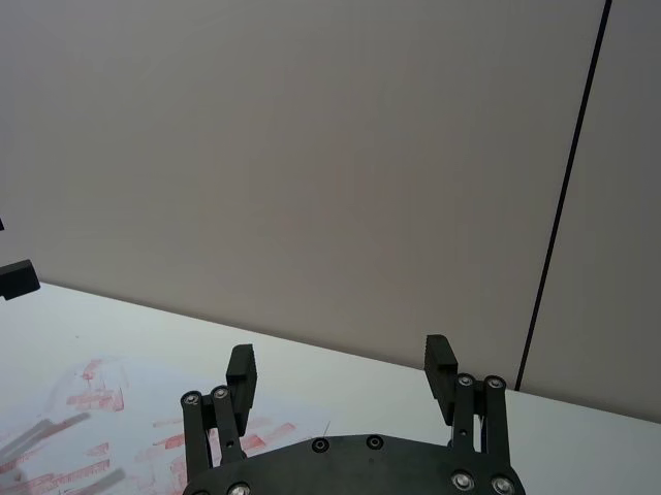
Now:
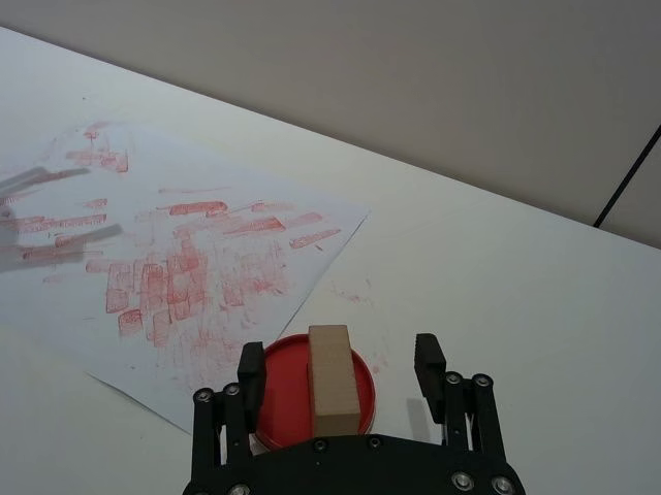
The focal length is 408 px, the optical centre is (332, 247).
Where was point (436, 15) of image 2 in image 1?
[359, 251]
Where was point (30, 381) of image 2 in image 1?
out of view
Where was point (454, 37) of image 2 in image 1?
[376, 263]
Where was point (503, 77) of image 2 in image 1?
[417, 287]
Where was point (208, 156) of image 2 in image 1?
[191, 380]
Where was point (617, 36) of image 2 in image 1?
[485, 257]
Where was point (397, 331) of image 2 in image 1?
out of view
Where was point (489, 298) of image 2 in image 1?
hidden
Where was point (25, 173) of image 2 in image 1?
[32, 429]
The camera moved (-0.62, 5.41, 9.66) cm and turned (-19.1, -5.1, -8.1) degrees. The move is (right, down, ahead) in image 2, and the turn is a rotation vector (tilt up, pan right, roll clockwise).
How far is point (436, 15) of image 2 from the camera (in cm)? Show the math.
Same point in image 1: (359, 251)
Lens distortion: small
With the camera's turn undone = (359, 251) rotated by (19.1, 5.1, 8.1) degrees = (408, 117)
Parallax in y = 117 - 15 = 102 px
Pixels from centre = 117 - 247 = -130 px
Depth = (focal length * move down - pixels from centre * move ahead) / parallax = (408 * 5.41 - (-130) * 9.66) / 102 = (2207.28 - (-1255.8)) / 102 = 3463.08 / 102 = 34.0 cm
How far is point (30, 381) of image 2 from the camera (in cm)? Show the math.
Same point in image 1: out of view, so can't triangulate
Estimated depth ≈ 19.9 cm
